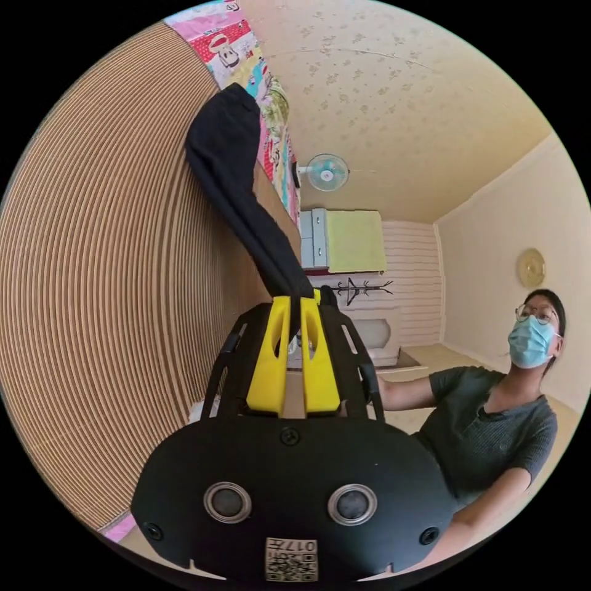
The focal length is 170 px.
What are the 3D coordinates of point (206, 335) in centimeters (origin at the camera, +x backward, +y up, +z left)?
(-31.1, -7.0, 18.5)

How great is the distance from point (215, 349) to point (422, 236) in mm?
3771

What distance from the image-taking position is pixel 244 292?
1.583ft

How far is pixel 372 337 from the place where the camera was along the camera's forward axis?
2.917 meters

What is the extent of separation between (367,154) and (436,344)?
3.672 meters

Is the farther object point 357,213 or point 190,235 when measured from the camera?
point 357,213

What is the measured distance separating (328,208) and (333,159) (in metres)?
1.294

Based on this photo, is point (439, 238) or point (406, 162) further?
point (439, 238)

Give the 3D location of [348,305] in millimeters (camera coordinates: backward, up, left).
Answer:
(-2826, -76, -833)

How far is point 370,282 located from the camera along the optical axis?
2771 millimetres

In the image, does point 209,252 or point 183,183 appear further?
point 209,252

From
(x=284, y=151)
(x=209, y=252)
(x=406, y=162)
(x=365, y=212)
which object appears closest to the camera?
(x=209, y=252)

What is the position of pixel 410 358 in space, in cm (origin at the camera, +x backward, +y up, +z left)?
(-249.7, -99.4, -191.6)

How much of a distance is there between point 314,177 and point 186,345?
1537 millimetres

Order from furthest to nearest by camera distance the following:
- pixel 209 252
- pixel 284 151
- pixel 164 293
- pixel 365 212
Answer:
1. pixel 365 212
2. pixel 284 151
3. pixel 209 252
4. pixel 164 293

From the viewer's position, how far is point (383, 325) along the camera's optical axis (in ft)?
9.491

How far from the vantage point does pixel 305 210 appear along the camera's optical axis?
2351mm

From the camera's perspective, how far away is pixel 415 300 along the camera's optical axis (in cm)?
285.2

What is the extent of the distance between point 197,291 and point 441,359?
3.409 meters

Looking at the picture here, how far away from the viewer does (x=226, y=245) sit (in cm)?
38.1

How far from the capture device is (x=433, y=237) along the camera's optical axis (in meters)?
2.712

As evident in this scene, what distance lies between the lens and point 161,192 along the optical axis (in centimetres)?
17.9

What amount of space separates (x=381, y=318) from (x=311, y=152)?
8.906 feet
